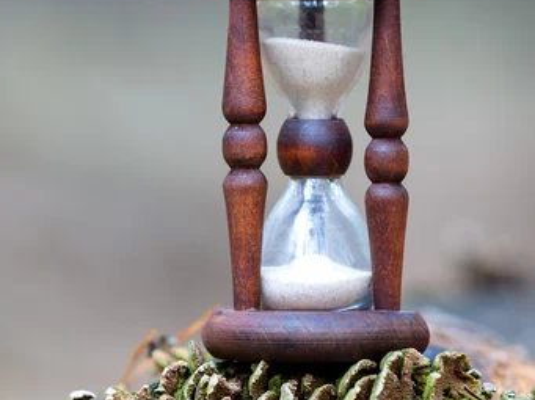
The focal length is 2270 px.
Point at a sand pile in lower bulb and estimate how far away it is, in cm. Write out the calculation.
Position in the image: (312, 284)
Opposite edges: (262, 286), (371, 284)
Size in the image = √((371 - 262)² + (286 - 284)²) = 109 px
Actual size ≈ 2.3 cm
Depth = focal length · actual size / size in the image = 2270 · 2.3 / 109 = 47.9 cm
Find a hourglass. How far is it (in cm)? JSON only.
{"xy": [316, 71], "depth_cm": 49.9}
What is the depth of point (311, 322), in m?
0.47
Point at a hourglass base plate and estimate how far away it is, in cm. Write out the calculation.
Position in the image: (311, 334)
Opposite edges: (201, 336), (429, 333)
Size in the image = √((429 - 201)² + (336 - 333)²) = 228 px
Actual size ≈ 4.7 cm
Depth = focal length · actual size / size in the image = 2270 · 4.7 / 228 = 46.8 cm
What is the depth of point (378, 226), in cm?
48.6
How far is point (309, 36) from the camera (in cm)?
50.1
